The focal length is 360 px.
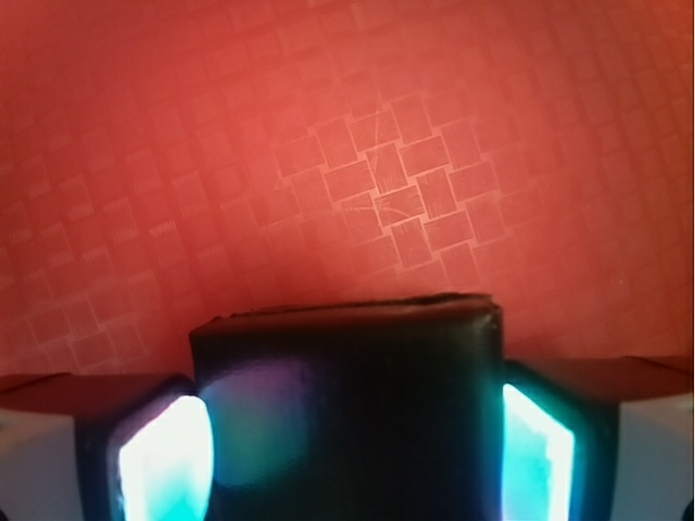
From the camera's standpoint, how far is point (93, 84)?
89 mm

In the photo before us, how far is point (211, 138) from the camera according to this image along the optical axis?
0.09 metres

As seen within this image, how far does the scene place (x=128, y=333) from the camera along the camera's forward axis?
0.09 m

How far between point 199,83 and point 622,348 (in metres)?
0.14

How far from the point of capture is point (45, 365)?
0.09 metres

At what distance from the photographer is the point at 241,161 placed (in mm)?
90

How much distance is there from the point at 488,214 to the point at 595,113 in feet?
0.14

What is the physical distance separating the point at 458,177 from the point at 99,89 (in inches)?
3.80

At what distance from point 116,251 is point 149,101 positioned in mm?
39

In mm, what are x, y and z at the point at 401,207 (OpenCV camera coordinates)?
(18, -15, 92)

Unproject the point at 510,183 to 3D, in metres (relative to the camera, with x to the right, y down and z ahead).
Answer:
(0.047, -0.021, 0.092)

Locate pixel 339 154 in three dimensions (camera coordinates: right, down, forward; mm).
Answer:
(2, -28, 91)

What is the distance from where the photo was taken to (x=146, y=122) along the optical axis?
89 millimetres

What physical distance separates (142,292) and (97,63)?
0.06 metres

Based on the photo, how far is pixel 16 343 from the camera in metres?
0.09

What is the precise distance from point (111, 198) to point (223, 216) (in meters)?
0.03

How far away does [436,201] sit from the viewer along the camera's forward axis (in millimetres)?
92

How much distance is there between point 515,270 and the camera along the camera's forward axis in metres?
0.09
